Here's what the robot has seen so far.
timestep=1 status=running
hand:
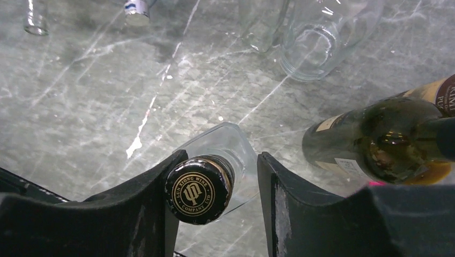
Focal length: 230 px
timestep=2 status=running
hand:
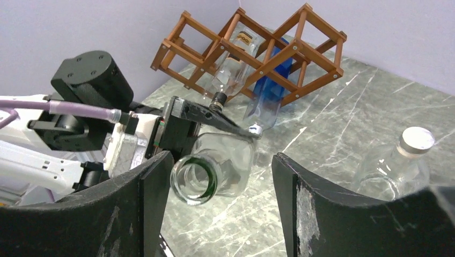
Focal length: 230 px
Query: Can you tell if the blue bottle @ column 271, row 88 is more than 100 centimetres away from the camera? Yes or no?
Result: No
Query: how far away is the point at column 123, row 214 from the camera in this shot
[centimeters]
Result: 8.2 centimetres
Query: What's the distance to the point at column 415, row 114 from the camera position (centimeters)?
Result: 53.8 centimetres
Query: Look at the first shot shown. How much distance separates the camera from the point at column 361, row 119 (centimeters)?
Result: 20.1 centimetres
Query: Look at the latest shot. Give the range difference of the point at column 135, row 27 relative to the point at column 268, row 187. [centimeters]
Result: 17.5 centimetres
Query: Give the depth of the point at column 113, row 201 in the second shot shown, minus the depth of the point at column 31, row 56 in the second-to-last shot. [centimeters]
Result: -33.5 centimetres
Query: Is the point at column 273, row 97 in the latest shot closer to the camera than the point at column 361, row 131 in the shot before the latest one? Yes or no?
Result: No
